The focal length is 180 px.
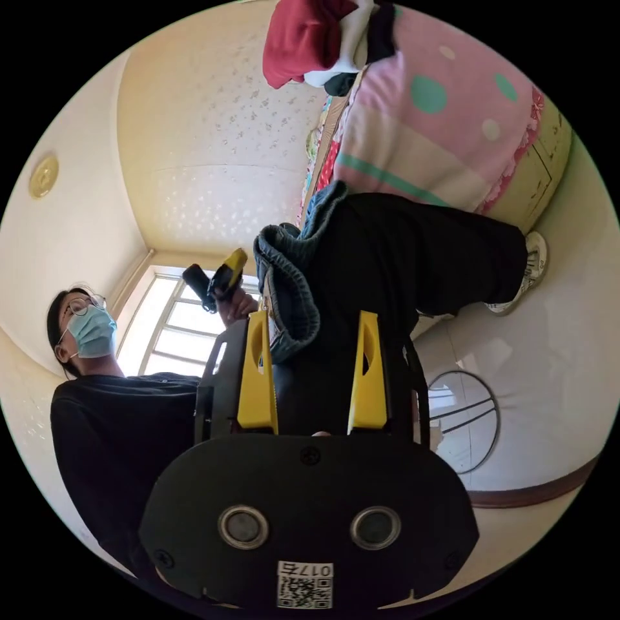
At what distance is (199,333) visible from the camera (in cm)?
204.5

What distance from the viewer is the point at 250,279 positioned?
2.471m

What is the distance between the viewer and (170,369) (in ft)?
5.721

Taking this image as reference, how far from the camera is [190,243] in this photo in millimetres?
2224

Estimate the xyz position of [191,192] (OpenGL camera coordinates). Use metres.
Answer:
(-1.403, 1.470, -1.555)

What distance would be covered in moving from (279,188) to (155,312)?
7.773 feet

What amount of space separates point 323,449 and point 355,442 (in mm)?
10

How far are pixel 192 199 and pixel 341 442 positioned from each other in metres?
2.599

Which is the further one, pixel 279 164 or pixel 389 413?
pixel 279 164

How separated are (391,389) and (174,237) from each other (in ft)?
10.319

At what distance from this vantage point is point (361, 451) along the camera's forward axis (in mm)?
45

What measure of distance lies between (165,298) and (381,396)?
310.4 cm

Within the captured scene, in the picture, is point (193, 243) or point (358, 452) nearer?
point (358, 452)

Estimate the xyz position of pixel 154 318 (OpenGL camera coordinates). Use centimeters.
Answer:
(-223.2, -1.3, -201.4)

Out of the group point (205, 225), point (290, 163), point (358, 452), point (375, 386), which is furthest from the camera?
point (205, 225)

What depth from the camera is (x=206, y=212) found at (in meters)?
1.827

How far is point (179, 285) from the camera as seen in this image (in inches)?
91.89

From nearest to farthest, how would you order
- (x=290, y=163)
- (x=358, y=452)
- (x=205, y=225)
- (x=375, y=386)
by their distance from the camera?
(x=358, y=452)
(x=375, y=386)
(x=290, y=163)
(x=205, y=225)

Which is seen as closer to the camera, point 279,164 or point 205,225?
point 279,164

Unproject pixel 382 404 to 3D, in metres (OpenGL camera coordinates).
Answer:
(0.029, -0.035, -0.064)

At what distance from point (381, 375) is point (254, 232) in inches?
96.93

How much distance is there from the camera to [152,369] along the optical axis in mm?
1676

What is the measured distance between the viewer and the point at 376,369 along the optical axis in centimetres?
7.7
